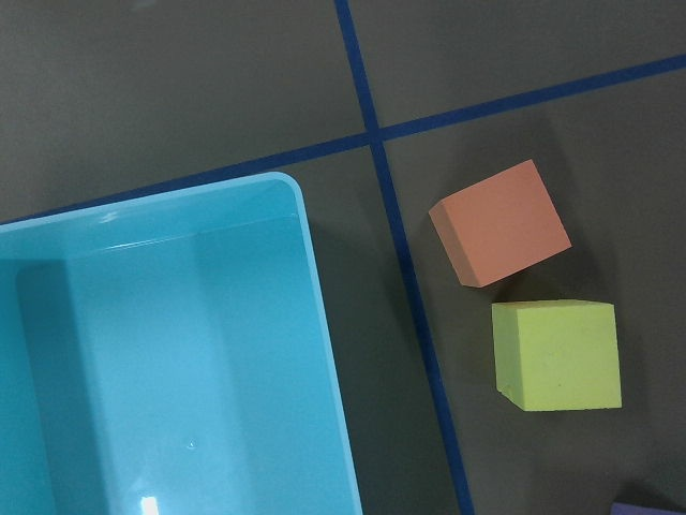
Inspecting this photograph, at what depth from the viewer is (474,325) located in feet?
1.194

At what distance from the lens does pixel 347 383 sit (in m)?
0.365

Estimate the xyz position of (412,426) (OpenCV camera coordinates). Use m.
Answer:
(0.051, 0.122, 0.364)

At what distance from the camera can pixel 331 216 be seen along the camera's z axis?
0.368 metres

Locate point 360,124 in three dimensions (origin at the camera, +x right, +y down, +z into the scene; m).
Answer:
(0.013, -0.100, 0.369)

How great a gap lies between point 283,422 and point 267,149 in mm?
201

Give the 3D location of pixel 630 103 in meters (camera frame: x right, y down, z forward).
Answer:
(0.212, -0.115, 0.366)

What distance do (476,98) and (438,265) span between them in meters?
0.127

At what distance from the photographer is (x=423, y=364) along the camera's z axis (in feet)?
1.195

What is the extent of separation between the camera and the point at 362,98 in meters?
0.369

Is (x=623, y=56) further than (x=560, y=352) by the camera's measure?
Yes

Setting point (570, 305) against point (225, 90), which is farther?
point (225, 90)

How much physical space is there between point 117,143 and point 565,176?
0.333 metres

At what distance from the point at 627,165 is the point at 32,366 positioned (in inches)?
18.24

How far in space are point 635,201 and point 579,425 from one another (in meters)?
0.169

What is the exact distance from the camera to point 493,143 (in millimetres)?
367

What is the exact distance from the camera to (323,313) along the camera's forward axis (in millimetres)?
270

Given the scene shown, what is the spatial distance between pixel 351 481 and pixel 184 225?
0.636 ft

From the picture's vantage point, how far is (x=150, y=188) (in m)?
0.372

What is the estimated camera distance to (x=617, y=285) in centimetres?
36.3

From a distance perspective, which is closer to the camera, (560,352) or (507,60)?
(560,352)
